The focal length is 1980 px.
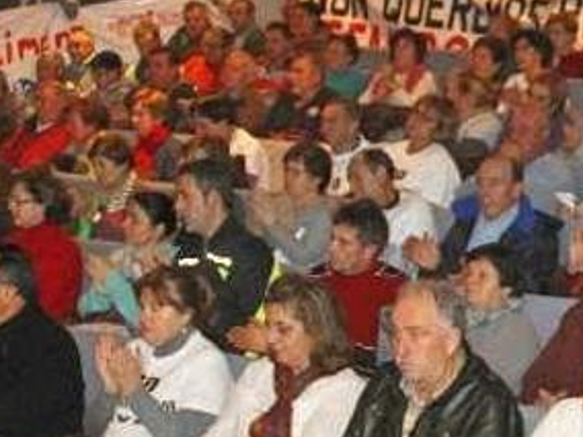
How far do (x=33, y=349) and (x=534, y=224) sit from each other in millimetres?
2374

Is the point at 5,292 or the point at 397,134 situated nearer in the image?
the point at 5,292

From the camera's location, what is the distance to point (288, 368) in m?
5.34

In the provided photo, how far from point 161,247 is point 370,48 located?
22.3 feet

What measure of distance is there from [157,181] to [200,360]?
4.14 metres

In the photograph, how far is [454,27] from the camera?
44.0 ft

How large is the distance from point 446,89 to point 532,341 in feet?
16.5

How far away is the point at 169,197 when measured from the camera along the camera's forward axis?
7.51 m

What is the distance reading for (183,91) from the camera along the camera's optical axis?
11.9 m

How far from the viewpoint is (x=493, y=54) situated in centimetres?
1120

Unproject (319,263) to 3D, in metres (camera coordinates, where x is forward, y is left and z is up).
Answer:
(7.70, -0.11, -0.18)

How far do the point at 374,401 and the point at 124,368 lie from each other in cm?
83

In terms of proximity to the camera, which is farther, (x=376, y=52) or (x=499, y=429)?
(x=376, y=52)

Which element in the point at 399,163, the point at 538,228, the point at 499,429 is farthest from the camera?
the point at 399,163

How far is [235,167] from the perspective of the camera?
947 cm

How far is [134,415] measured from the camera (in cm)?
563

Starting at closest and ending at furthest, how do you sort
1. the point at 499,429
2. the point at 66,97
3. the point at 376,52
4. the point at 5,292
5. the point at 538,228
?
the point at 499,429 < the point at 5,292 < the point at 538,228 < the point at 66,97 < the point at 376,52

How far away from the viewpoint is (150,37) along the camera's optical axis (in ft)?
42.8

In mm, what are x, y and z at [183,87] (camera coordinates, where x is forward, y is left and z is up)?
(11956, 637, 781)

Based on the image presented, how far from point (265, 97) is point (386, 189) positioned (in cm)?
347

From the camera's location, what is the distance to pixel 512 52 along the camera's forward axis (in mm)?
11314

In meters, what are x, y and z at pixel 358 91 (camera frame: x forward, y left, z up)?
(11.81, -0.40, 0.76)

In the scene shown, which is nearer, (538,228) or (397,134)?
(538,228)
